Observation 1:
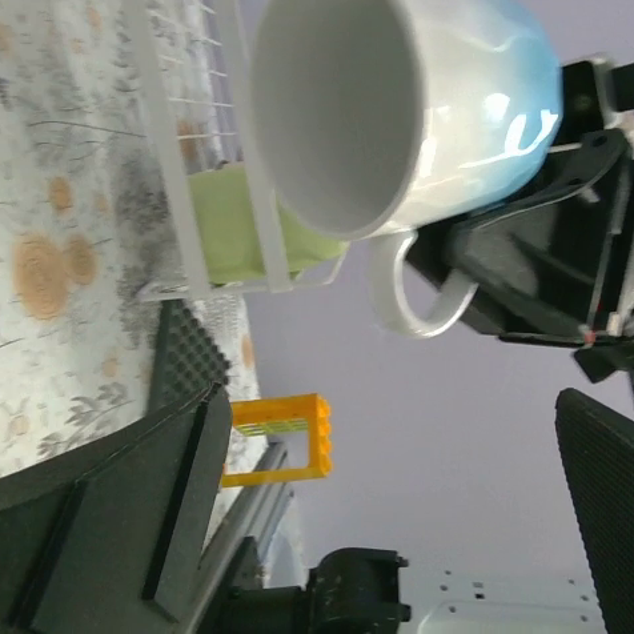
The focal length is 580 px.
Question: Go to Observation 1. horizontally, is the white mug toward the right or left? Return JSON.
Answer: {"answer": "right"}

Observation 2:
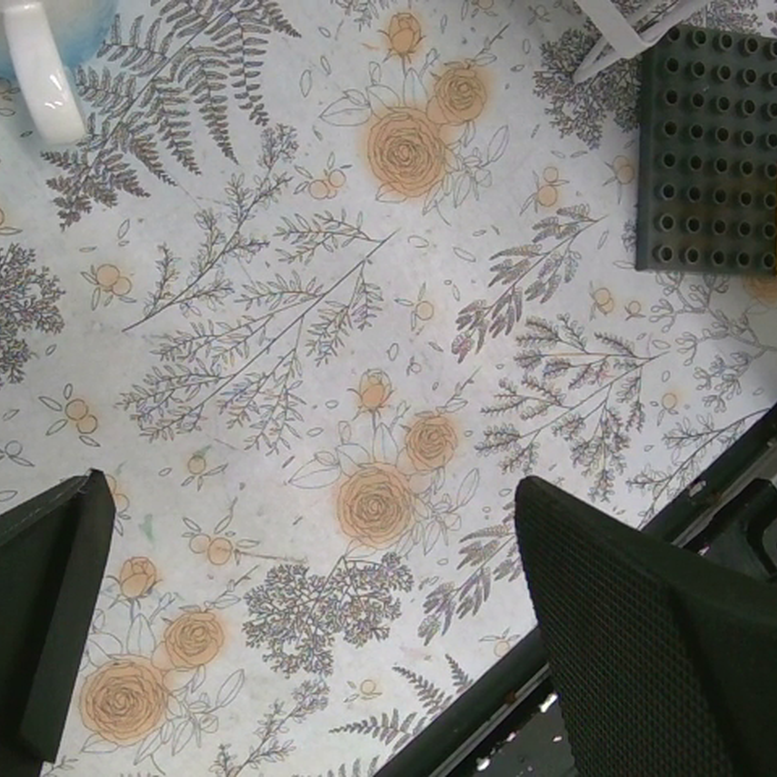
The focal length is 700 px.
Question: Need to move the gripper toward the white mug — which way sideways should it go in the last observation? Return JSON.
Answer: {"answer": "left"}

